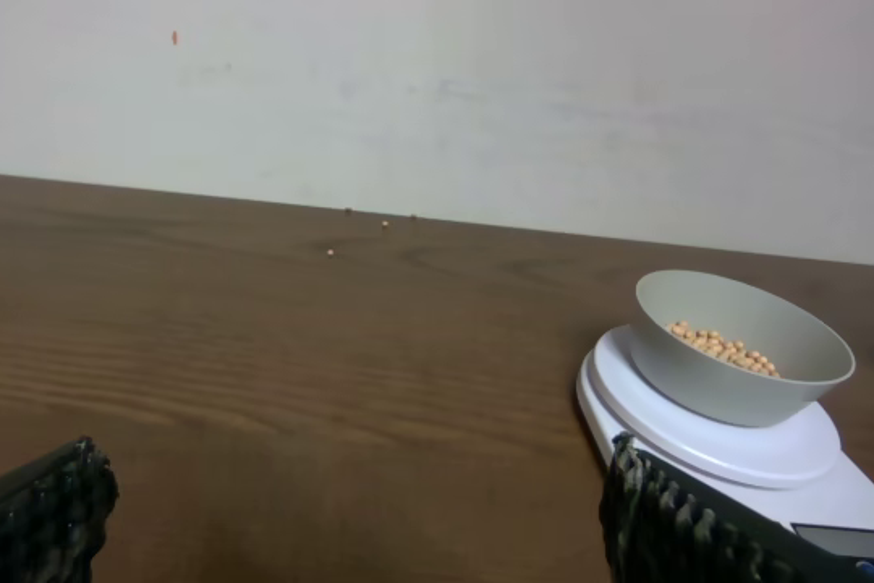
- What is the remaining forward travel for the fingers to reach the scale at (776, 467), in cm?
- 14.3 cm
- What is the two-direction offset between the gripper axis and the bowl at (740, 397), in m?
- right by 0.210 m, down by 0.106 m
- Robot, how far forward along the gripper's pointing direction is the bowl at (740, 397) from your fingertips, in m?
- 0.162 m
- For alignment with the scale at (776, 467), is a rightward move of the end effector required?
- yes
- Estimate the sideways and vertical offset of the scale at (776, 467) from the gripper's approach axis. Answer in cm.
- right by 22.8 cm, down by 13.8 cm
